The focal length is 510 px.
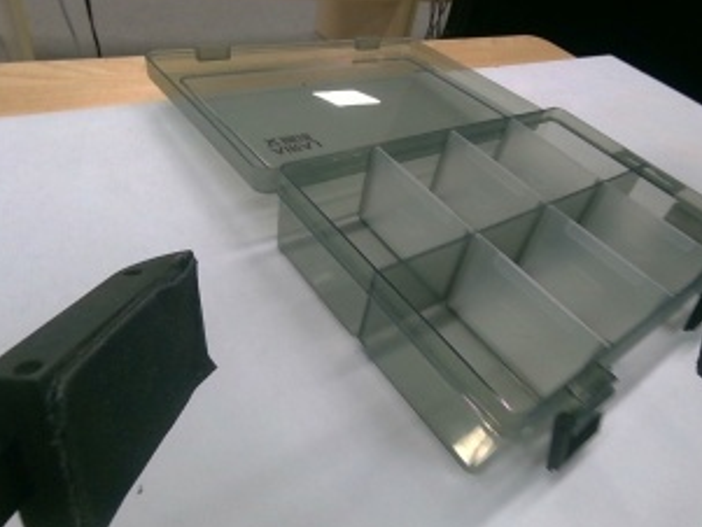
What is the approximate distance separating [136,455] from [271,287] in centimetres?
13.9

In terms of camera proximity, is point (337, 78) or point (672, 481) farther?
point (337, 78)

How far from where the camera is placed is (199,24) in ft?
7.044

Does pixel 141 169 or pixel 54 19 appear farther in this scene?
pixel 54 19

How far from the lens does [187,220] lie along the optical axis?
23.4 cm

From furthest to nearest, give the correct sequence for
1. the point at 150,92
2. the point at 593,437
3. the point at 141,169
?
the point at 150,92, the point at 141,169, the point at 593,437

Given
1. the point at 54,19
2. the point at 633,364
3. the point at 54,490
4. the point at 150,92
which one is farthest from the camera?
the point at 54,19

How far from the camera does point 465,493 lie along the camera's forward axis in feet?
0.530

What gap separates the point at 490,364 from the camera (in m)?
0.199

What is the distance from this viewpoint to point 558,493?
0.166m

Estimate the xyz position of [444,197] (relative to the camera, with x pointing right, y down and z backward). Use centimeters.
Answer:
(5.0, -3.5, -26.6)

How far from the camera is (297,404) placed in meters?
0.177

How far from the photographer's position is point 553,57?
0.564 m

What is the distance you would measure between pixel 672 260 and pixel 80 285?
0.824 ft

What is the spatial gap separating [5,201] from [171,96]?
0.101 m

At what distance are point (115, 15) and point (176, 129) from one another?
2.171 meters

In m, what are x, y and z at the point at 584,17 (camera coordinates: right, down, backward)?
(0.505, -0.533, -1.045)

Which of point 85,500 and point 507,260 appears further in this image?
point 507,260

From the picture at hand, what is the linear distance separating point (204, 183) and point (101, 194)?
4.4cm

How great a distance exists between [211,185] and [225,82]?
0.351ft

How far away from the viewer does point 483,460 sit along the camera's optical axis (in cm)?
17.0

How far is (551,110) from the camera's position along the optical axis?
0.980 feet

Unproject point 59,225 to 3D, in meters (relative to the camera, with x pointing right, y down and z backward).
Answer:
(-0.119, -0.016, -0.219)
